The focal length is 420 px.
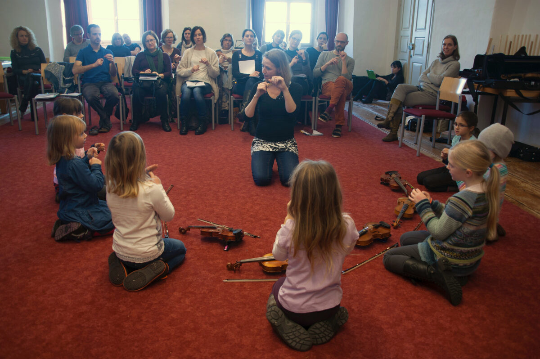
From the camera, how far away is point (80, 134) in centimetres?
245

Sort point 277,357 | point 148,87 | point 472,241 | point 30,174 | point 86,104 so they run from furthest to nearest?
point 86,104 → point 148,87 → point 30,174 → point 472,241 → point 277,357

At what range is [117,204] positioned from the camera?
1.93m

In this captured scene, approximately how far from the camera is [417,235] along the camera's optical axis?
229 cm

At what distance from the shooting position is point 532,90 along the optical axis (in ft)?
13.3

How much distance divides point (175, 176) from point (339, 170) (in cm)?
150

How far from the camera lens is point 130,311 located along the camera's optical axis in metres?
1.83

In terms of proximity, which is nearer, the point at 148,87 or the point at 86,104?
the point at 148,87

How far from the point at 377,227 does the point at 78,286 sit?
5.45ft

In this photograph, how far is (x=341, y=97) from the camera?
5516mm

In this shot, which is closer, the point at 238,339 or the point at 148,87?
the point at 238,339

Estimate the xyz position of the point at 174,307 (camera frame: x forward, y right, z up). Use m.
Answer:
(1.86, -0.43, -0.57)

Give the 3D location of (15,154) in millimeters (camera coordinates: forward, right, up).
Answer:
(4223, -2579, 253)

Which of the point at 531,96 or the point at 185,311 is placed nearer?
the point at 185,311

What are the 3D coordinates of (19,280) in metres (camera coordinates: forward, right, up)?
(2.04, -1.23, -0.50)

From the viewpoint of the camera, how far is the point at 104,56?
5.57 meters

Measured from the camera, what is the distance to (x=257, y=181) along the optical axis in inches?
134

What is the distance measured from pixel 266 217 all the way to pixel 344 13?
7.97 m

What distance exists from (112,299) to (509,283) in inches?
76.1

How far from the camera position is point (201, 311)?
1.84 m

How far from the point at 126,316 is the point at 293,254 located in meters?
0.81

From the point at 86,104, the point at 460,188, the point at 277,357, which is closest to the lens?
the point at 277,357

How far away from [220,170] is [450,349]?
2.63m
